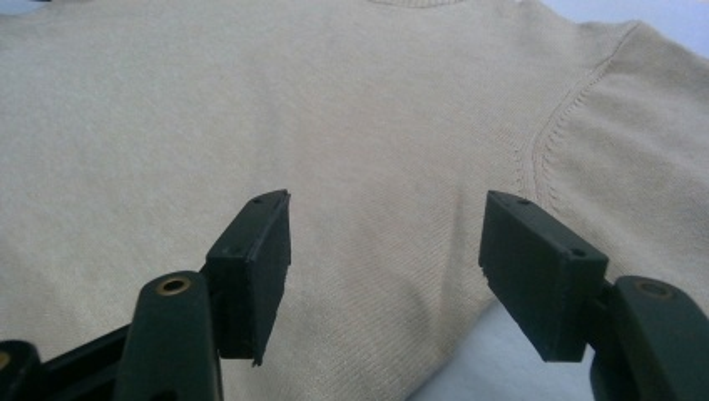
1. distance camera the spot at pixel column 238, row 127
About 21.0 centimetres.
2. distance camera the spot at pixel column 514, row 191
About 16.8 centimetres.
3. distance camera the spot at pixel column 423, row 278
About 14.3 centimetres.
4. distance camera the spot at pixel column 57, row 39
About 30.1 centimetres.
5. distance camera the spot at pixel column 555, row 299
About 7.2 centimetres.
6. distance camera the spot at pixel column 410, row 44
About 26.5 centimetres.
